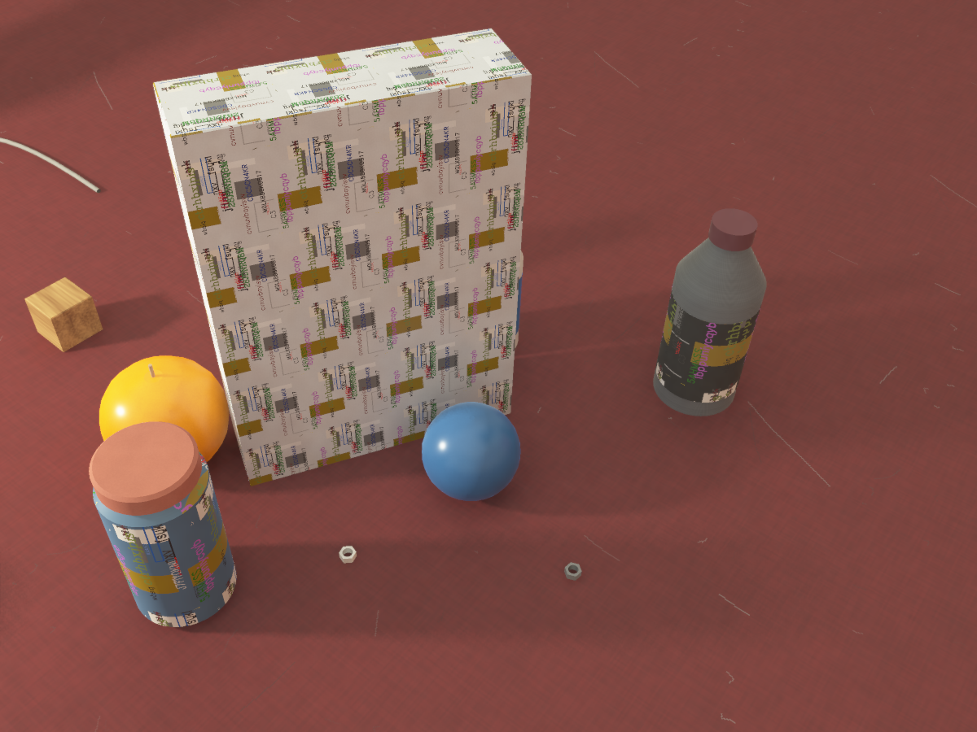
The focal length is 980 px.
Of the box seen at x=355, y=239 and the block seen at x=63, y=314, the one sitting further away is the block.
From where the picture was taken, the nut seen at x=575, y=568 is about 25.0 inches away.
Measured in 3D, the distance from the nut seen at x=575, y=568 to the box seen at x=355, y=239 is 9.9 inches.
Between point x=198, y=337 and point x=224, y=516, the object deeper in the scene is point x=198, y=337.
